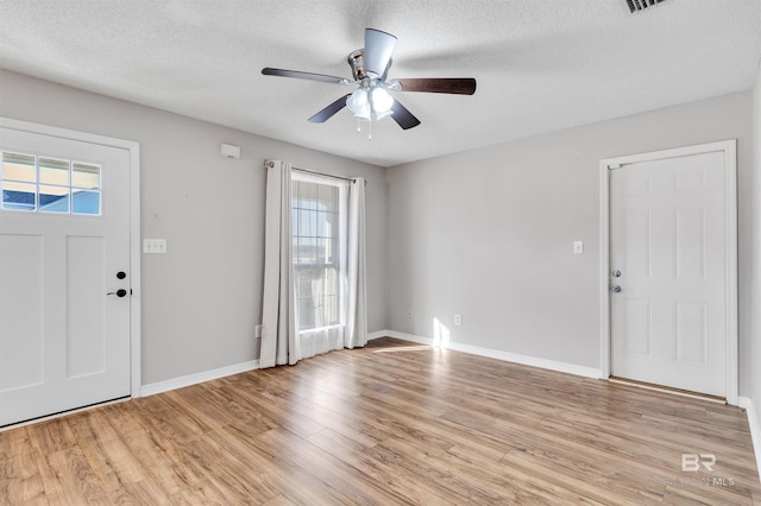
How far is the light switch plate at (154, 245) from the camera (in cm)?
318.6
